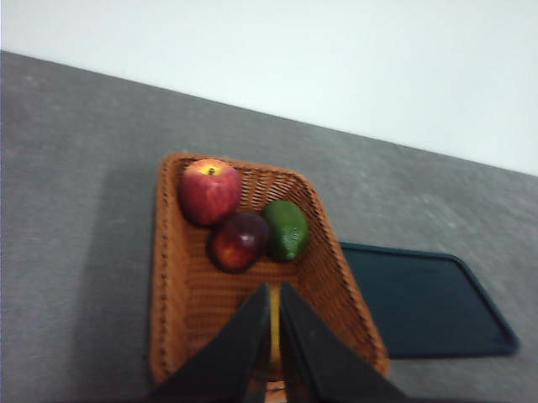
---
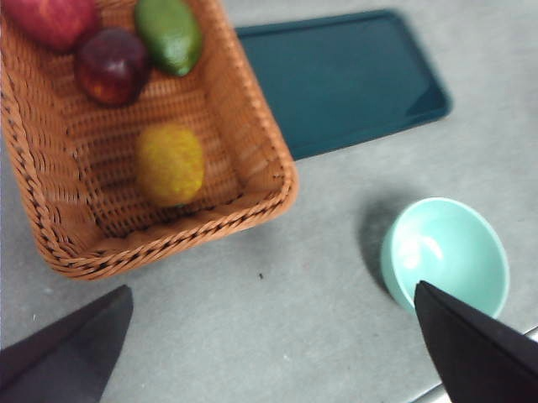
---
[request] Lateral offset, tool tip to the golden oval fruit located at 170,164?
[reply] left by 8.4 cm
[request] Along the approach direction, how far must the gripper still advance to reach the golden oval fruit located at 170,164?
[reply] 18.7 cm
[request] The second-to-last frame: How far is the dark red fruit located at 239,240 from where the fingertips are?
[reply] 25.5 cm
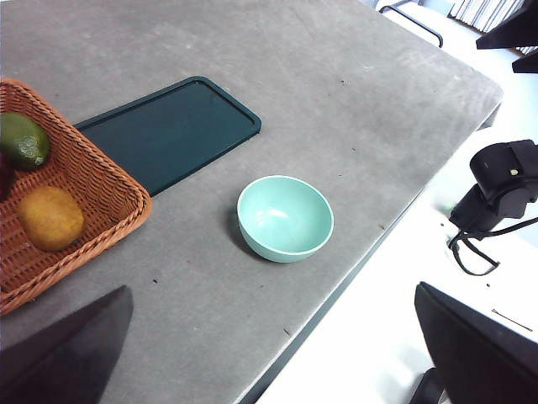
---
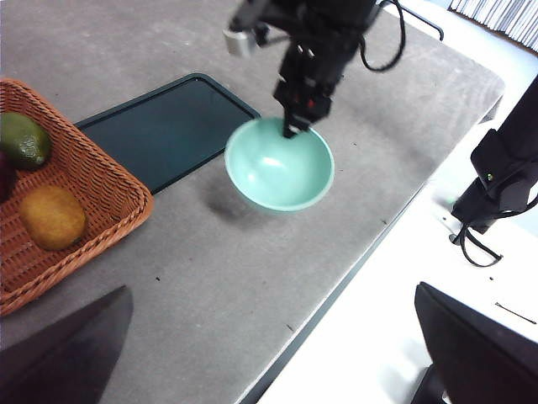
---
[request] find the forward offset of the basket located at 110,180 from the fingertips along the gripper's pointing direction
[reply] 31.3 cm
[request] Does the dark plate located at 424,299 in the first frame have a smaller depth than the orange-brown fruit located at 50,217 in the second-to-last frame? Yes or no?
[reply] no
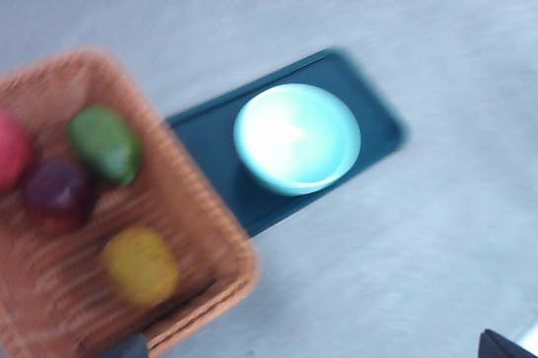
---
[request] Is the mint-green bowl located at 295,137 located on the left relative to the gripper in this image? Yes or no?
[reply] yes
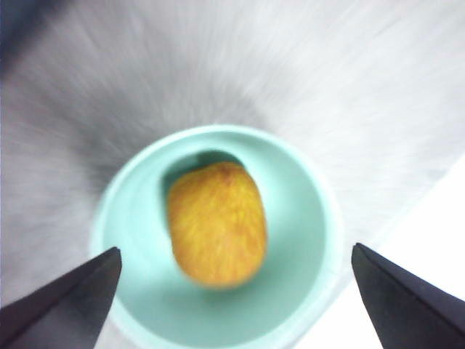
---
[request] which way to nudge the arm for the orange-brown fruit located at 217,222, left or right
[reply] left
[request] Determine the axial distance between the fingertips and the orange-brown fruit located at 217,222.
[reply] 4.4 cm
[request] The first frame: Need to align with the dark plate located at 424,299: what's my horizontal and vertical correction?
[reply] right by 19.2 cm, down by 22.1 cm
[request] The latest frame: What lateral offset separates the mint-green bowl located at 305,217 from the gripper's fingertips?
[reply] right by 3.7 cm
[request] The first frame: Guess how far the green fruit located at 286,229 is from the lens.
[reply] 41.8 cm
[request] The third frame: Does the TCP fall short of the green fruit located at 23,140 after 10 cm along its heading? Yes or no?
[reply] yes
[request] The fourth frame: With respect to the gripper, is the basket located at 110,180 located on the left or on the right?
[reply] left
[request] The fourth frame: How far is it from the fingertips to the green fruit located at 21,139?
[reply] 44.1 cm
